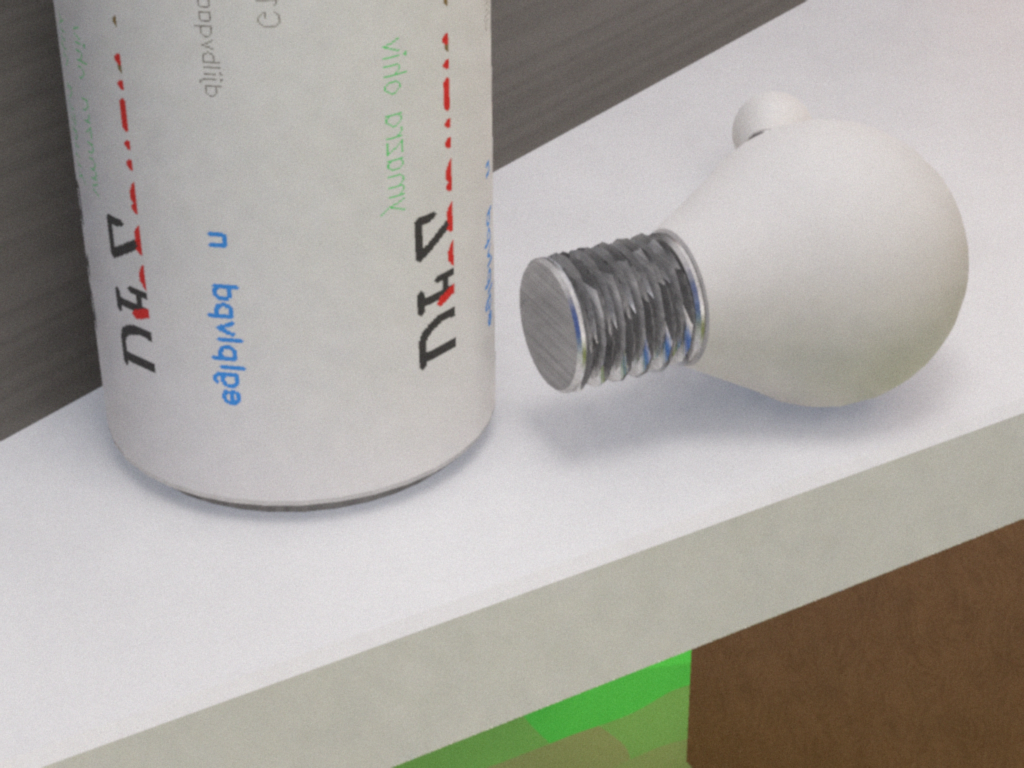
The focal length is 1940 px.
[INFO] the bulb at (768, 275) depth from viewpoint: 34.4 centimeters
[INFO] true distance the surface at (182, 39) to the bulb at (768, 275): 11.2 centimeters
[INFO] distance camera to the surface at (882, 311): 34.6 centimeters
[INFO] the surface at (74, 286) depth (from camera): 37.2 centimeters
